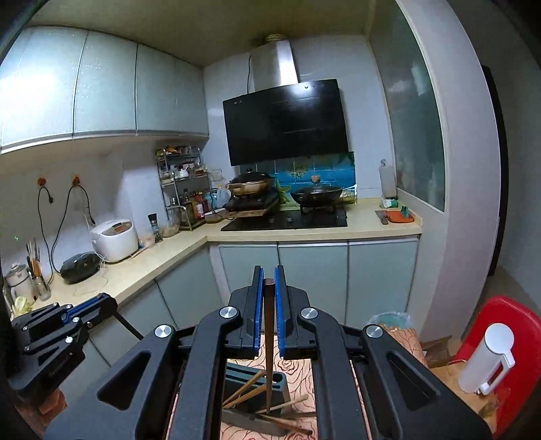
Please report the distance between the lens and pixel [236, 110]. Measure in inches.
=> 53.6
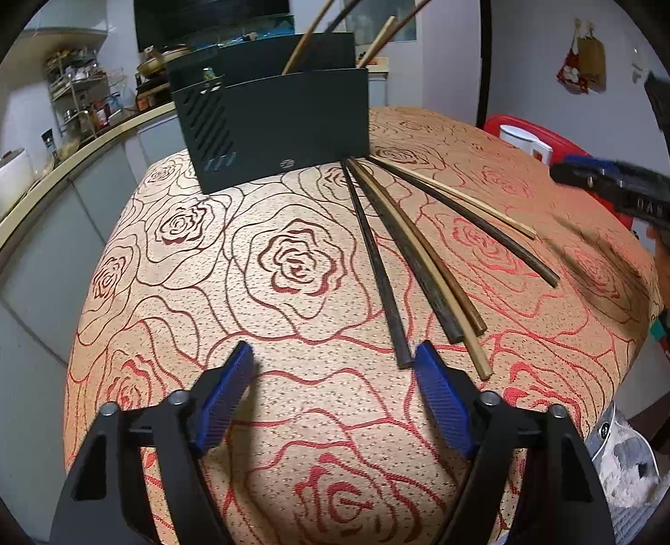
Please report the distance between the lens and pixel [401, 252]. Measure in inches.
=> 7.0
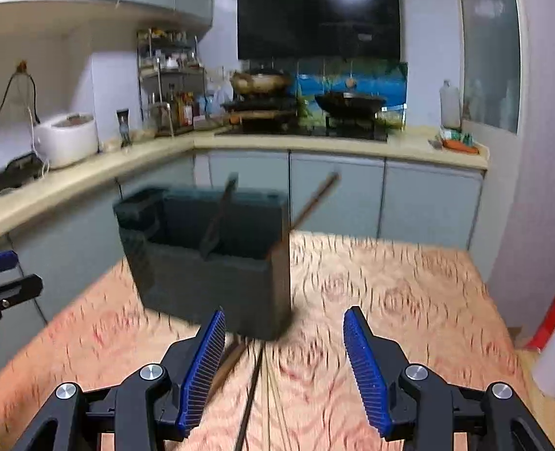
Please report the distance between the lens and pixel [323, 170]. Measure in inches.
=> 44.1
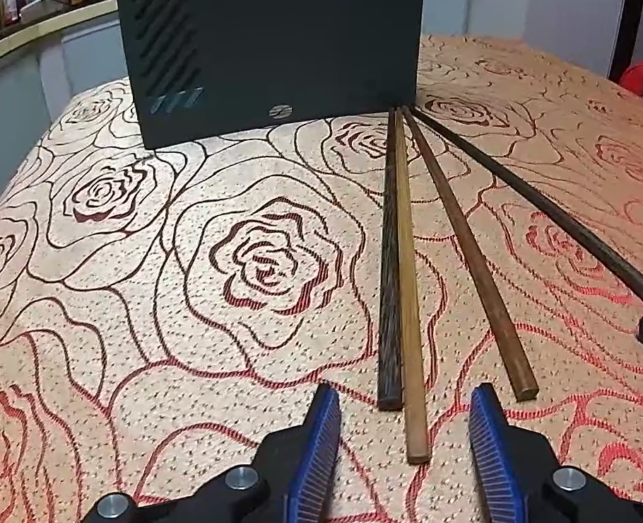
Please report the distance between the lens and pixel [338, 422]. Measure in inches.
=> 4.8
